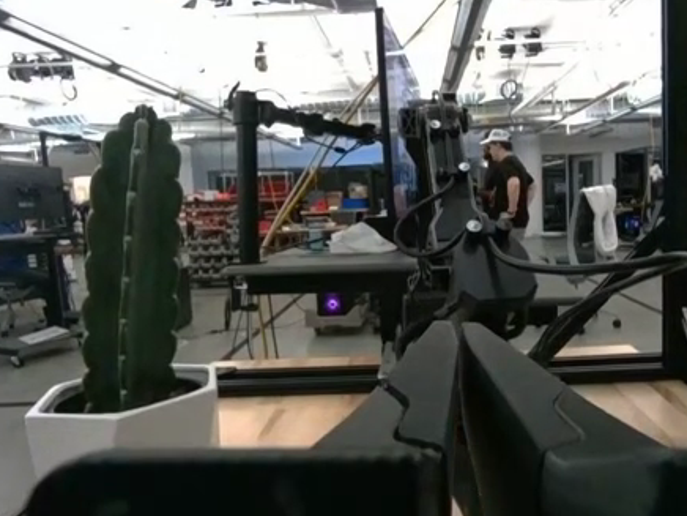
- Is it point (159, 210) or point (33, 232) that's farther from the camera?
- point (33, 232)
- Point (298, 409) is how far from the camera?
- 0.74 meters
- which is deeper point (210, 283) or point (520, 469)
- point (210, 283)
